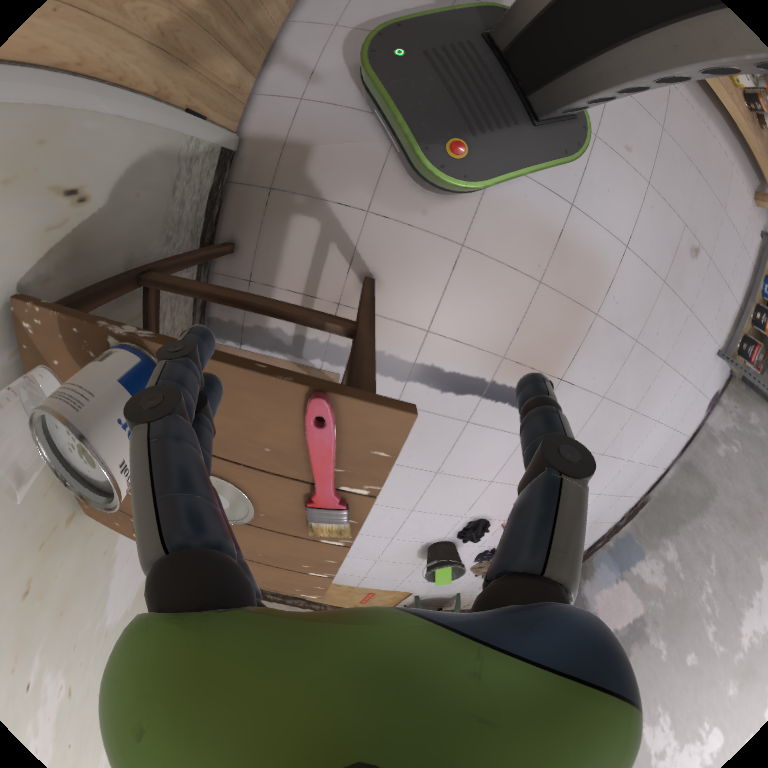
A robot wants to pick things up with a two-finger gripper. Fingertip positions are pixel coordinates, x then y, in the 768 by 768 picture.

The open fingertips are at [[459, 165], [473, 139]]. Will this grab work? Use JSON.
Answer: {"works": false, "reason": "slips"}

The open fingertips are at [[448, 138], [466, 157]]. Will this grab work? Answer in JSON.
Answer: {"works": true}

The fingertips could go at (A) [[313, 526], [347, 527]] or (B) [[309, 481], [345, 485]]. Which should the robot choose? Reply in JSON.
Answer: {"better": "B", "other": "too_narrow"}

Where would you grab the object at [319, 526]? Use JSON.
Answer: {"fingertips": [[305, 476], [345, 479]]}

